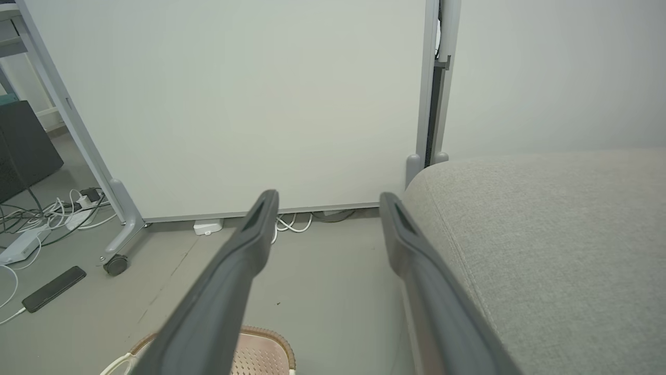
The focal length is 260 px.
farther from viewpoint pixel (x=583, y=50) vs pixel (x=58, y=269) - Pixel (x=58, y=269)
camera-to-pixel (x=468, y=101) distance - 65.7 cm
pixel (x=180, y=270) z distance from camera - 76.2 cm
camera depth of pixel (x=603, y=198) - 29.4 cm
